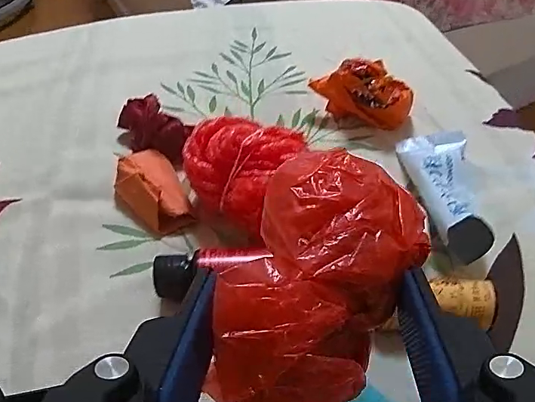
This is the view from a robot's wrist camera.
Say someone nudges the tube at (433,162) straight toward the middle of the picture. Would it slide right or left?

Left

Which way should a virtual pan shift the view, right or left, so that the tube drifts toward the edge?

Left

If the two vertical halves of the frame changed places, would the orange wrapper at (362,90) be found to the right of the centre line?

No

